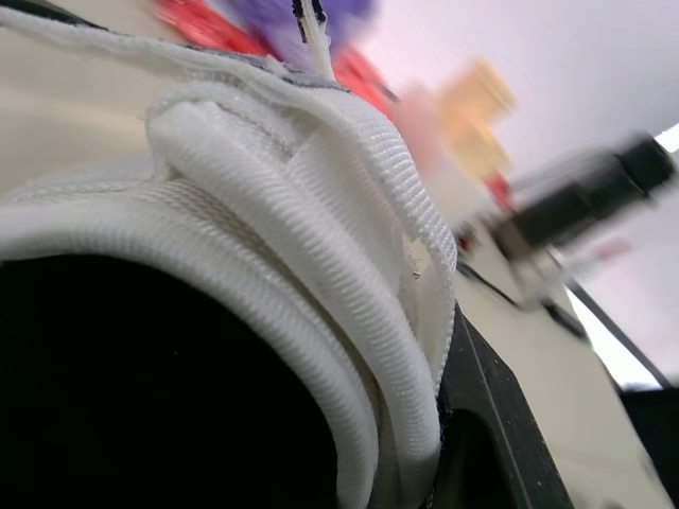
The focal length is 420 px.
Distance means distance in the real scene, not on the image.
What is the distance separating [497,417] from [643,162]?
20.97 inches

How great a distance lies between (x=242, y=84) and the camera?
6.1 centimetres

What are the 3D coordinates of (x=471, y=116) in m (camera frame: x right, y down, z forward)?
(0.120, -0.126, 0.384)

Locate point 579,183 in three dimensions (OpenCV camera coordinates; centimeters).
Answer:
(28.0, -8.1, 48.6)

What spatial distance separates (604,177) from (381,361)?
0.525 meters

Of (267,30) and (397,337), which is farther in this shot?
(267,30)

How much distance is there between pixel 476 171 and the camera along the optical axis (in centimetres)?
38.6

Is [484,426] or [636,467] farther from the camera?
[636,467]

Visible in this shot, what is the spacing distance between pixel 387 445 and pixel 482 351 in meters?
0.022

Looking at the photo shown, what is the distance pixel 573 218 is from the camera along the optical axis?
497 mm

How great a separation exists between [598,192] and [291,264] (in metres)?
0.534

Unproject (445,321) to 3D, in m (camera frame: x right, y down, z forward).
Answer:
(0.016, 0.011, 0.064)

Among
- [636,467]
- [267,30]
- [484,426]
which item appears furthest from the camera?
[636,467]

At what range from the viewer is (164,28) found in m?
0.271

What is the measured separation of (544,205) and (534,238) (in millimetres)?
42

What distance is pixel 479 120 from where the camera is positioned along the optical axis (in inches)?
15.25

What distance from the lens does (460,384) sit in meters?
0.061

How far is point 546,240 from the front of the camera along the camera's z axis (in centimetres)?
51.4

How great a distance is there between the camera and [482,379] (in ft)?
0.204

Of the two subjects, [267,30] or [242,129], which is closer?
[242,129]

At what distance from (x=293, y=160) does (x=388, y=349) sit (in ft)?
0.092

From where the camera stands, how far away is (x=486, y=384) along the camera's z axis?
0.061 meters

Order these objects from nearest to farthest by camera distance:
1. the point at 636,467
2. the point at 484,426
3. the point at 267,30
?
the point at 484,426 → the point at 267,30 → the point at 636,467
